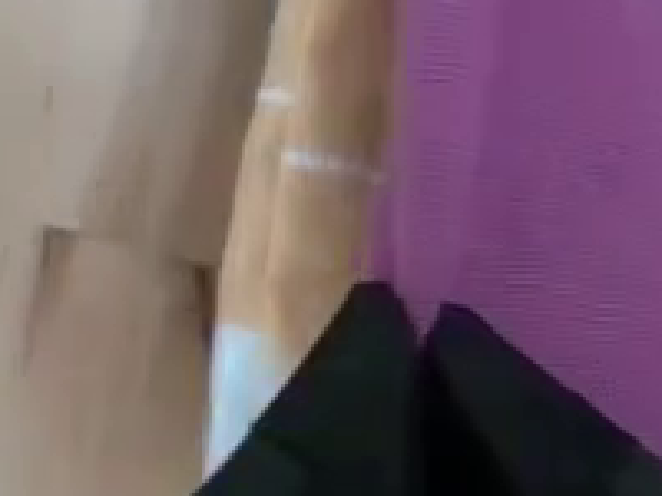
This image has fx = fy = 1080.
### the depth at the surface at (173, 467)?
16.1 cm

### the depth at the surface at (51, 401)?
15.5 cm

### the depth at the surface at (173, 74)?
15.3 cm

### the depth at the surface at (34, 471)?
15.6 cm

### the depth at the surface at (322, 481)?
6.9 cm

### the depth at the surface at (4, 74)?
14.7 cm

